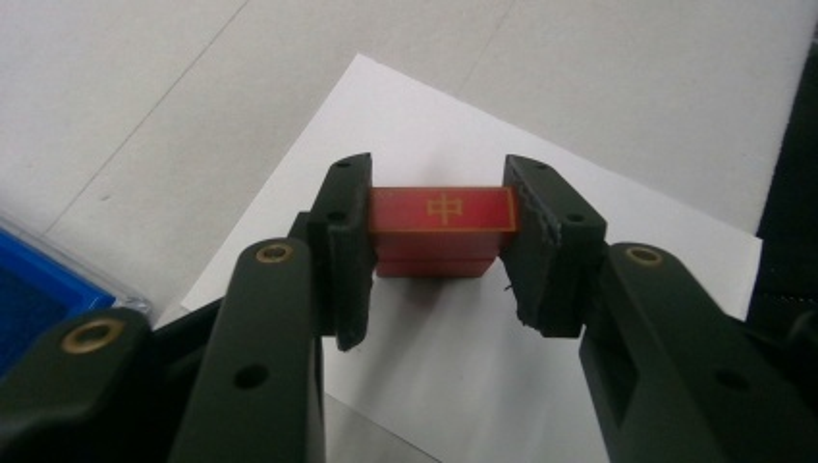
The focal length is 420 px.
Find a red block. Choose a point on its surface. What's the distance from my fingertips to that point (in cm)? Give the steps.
Where the fingertips would meet: at (427, 213), depth ≈ 10.8 cm
Red block: at (440, 228), depth ≈ 8.1 cm
Forward = object depth - fingertip depth = 8.1 - 10.8 = -2.7 cm
Right of the fingertips ≈ 0.1 cm
Down from the fingertips ≈ 0.4 cm
Straight-line distance = √(forward² + right² + down²) = √((-2.7)² + 0.1² + 0.4²) = 2.7 cm
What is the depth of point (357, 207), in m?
0.081
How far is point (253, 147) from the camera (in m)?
0.142
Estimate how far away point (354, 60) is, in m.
0.154
